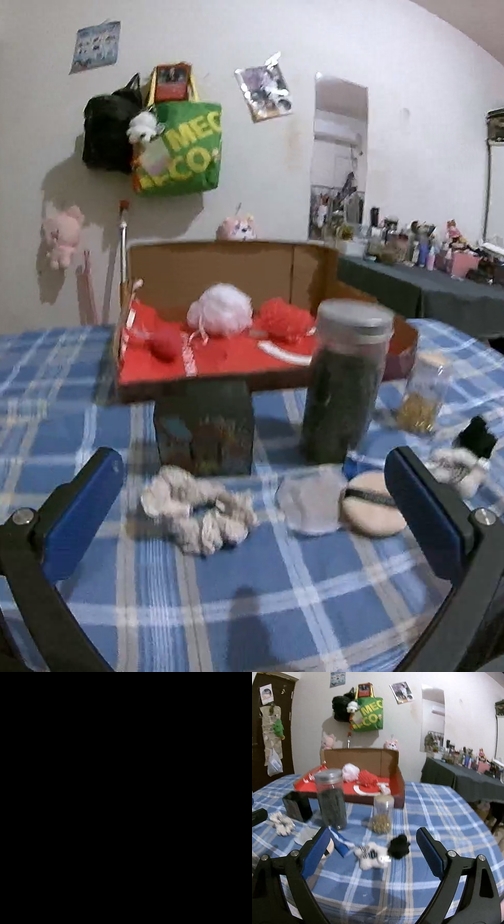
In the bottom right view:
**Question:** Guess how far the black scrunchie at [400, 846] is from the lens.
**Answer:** approx. 7.6 in

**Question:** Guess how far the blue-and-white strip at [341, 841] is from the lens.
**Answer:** approx. 8.0 in

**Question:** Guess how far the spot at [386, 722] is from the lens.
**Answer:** approx. 44.9 in

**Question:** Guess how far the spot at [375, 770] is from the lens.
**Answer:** approx. 21.7 in

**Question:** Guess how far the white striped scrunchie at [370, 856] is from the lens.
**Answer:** approx. 7.3 in

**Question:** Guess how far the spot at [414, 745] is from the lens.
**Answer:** approx. 48.4 in

